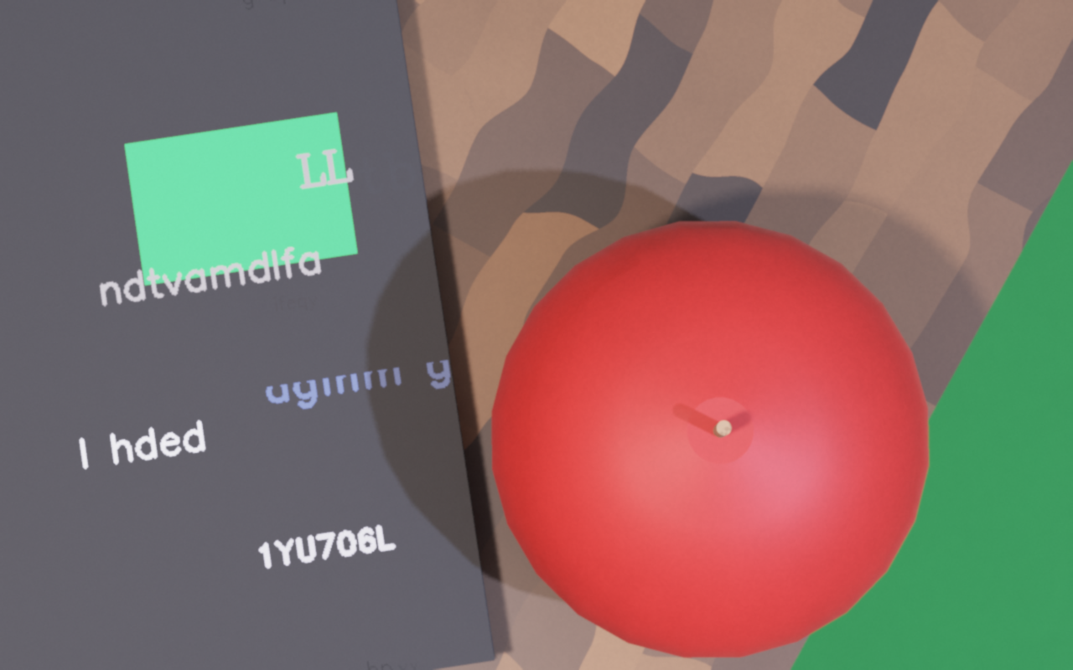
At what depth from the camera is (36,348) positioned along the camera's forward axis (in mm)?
610

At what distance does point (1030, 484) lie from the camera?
1.508 metres

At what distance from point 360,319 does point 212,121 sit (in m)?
0.047

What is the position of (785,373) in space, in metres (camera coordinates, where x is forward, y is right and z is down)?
(0.550, 0.043, 0.007)

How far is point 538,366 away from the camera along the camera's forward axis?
0.563 m

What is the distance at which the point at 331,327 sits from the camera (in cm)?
61.1

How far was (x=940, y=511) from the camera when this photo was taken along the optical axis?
1.507 metres

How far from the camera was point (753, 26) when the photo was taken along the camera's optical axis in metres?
0.626

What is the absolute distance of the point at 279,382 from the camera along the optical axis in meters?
0.610

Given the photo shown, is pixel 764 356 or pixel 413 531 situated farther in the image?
pixel 413 531

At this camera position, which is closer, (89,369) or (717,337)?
(717,337)

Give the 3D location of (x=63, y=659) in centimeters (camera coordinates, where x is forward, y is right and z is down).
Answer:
(60.6, -8.9, 6.1)

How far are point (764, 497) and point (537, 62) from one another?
0.389ft

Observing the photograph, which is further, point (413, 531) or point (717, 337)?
point (413, 531)

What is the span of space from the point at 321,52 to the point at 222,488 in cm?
8.5

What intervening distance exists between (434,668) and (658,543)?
7.4 centimetres

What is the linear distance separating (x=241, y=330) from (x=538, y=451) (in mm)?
79

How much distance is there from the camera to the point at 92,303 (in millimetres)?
611

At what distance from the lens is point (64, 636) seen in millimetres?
606

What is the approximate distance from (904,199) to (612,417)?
0.335ft

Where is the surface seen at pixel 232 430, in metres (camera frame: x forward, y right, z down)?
(0.609, -0.058, 0.018)
